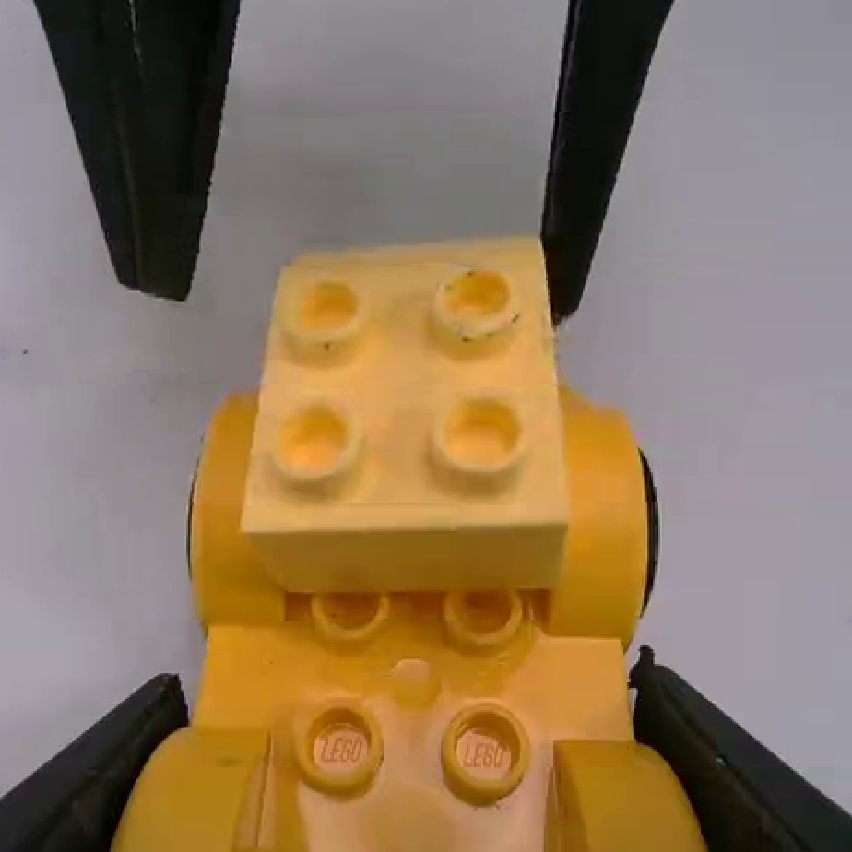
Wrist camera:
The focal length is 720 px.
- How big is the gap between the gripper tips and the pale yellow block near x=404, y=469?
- 40 millimeters.
